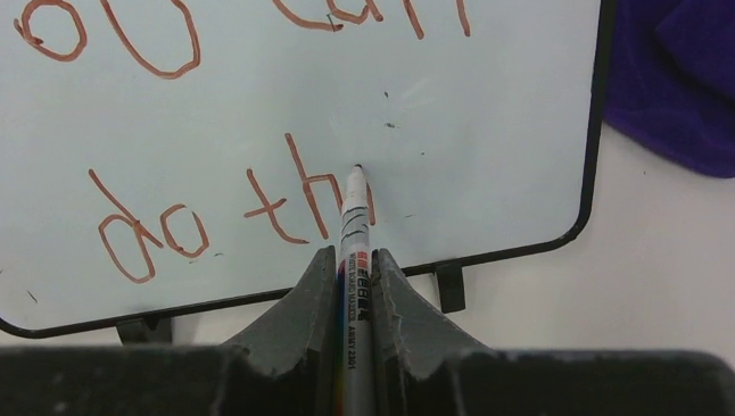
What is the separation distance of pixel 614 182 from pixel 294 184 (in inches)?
8.14

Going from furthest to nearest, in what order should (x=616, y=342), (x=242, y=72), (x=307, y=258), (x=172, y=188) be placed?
(x=616, y=342)
(x=307, y=258)
(x=172, y=188)
(x=242, y=72)

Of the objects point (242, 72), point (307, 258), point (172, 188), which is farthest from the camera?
point (307, 258)

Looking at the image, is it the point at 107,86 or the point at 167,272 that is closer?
the point at 107,86

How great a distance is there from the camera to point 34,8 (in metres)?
0.169

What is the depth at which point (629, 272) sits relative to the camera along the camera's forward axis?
28.3cm

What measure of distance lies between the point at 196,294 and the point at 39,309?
0.080m

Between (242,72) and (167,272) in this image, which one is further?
(167,272)

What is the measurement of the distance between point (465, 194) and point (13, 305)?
226 millimetres

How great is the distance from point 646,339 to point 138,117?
0.277 metres

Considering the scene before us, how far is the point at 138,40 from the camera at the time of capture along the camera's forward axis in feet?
0.579

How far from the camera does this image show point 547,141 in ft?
0.667

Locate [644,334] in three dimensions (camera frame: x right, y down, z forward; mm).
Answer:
(151, 69, 270)

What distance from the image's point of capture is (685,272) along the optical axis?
0.930ft

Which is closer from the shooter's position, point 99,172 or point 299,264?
point 99,172

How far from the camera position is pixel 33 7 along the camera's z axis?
16.8 centimetres

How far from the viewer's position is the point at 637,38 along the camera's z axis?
0.325 meters

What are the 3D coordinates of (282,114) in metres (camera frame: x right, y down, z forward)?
(-0.034, -0.037, 0.194)

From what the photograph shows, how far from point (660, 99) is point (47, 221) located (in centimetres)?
35.5

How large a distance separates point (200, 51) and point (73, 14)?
0.147 ft

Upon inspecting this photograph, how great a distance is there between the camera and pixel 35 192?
0.208 metres

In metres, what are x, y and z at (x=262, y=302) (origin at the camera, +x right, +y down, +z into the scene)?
(-0.058, 0.052, 0.270)

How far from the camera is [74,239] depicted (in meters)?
0.221
